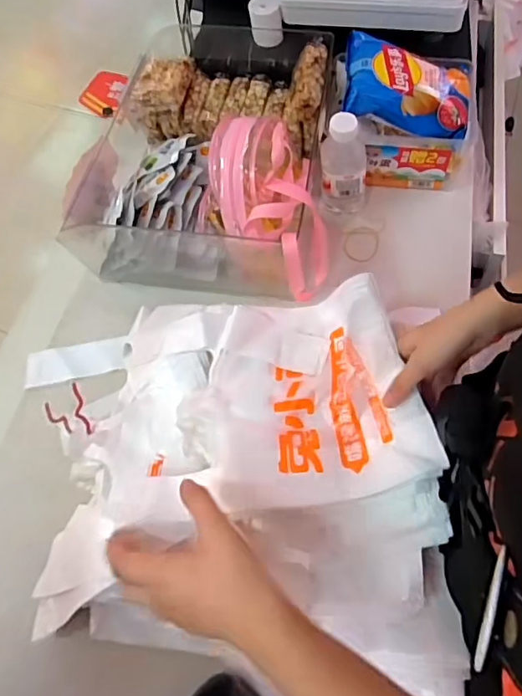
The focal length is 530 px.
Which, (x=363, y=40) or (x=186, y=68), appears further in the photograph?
(x=186, y=68)

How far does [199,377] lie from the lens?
1.874 feet

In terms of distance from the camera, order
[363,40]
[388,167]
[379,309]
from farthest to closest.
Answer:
[388,167] → [363,40] → [379,309]

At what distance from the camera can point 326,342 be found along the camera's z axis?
0.568 meters

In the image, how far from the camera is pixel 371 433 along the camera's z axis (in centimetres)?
53.3

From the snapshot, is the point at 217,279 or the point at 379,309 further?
the point at 217,279

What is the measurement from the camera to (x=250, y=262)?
25.60 inches

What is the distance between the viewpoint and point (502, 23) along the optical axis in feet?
2.819

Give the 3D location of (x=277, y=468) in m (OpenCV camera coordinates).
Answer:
(0.020, 0.096, 0.516)

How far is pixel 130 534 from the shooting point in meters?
0.505

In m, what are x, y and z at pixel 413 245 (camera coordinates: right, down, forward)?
(0.201, -0.136, 0.659)

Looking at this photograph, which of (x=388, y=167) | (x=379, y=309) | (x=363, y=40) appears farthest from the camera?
(x=388, y=167)

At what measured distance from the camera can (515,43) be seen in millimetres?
890

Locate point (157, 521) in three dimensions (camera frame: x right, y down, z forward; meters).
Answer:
(-0.078, 0.129, 0.508)

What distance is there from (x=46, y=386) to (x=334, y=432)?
33.5 centimetres

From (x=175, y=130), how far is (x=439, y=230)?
1.280ft

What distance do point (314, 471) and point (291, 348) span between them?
4.70 inches

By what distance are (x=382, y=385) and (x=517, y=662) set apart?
0.278 meters

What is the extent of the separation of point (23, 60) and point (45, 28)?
0.585 feet

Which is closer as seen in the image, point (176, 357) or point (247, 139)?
point (247, 139)

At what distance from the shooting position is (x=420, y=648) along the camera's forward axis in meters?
0.509

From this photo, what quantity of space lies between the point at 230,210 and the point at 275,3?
0.328 meters

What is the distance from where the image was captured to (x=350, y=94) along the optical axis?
1.836 feet
